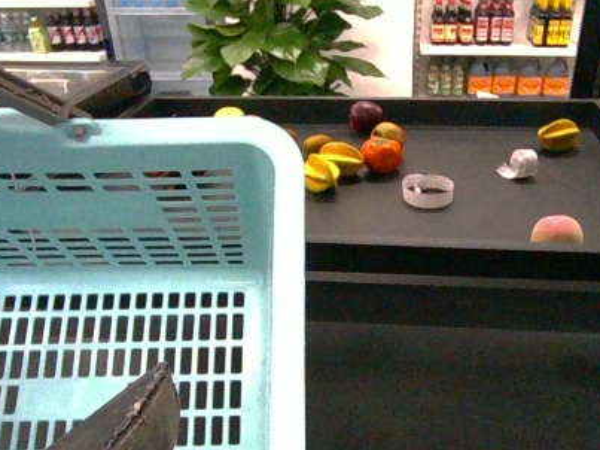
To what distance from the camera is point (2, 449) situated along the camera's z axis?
467mm

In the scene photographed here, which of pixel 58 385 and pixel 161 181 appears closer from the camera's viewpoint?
pixel 161 181

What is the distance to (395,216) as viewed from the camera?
1.084m

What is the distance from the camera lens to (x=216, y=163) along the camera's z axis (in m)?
0.330

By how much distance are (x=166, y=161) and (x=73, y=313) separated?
0.220 meters

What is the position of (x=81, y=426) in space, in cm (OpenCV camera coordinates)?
(-2.9, 2.7, 8.1)

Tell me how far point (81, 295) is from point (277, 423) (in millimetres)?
293

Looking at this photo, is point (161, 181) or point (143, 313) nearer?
point (161, 181)

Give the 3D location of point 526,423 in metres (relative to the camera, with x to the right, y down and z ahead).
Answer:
(0.253, 0.223, 0.633)

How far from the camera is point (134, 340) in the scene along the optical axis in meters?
0.486

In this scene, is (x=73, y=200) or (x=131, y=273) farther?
(x=131, y=273)

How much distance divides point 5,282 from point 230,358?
196 millimetres

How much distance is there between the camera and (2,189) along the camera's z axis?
370 mm

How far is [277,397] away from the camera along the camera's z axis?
0.259 meters

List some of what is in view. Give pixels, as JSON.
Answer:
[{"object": "dark shelf", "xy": [508, 416]}]

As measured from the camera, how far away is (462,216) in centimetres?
106.4

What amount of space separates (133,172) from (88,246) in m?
0.132

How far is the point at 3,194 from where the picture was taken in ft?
1.236
